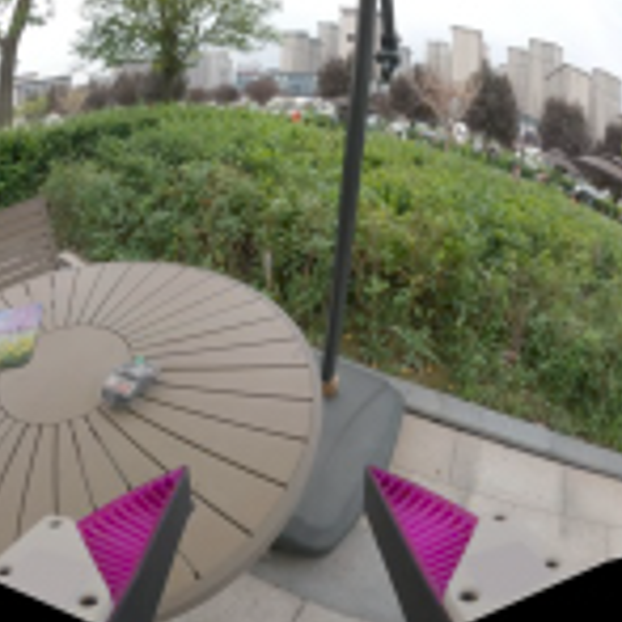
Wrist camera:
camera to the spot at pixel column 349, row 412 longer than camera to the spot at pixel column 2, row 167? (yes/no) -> No.
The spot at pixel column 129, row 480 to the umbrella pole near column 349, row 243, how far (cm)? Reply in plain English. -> That's roughly 91.9 cm.
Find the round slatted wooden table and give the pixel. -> column 61, row 454
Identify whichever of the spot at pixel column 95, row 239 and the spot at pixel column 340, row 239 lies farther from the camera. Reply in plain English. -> The spot at pixel column 95, row 239 is more distant.
